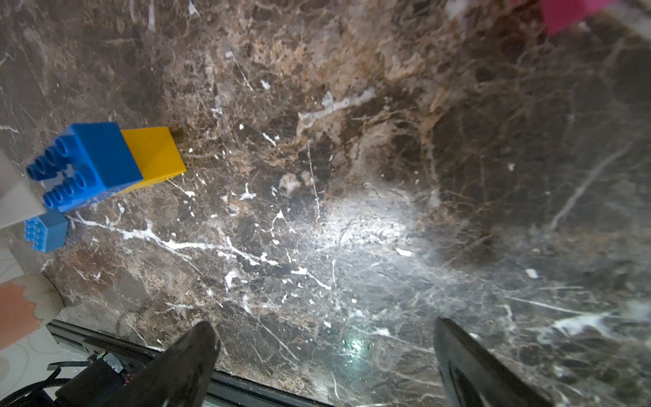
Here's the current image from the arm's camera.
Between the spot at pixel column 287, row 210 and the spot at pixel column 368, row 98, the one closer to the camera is the spot at pixel column 368, row 98.
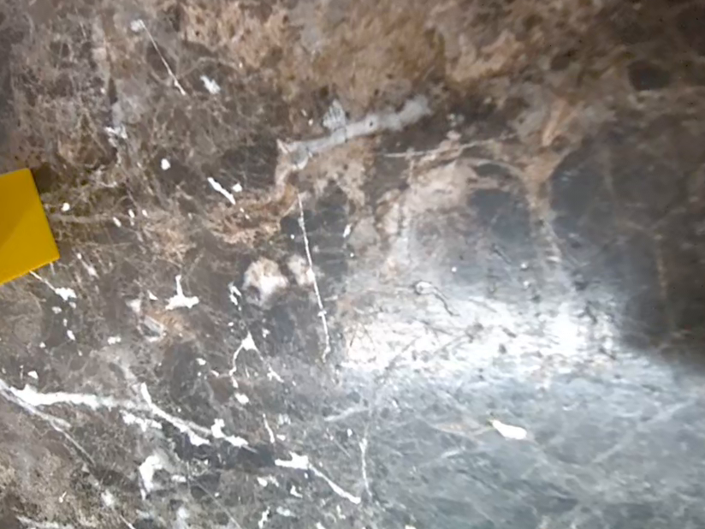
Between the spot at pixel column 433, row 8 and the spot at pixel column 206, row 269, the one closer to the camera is the spot at pixel column 433, row 8.
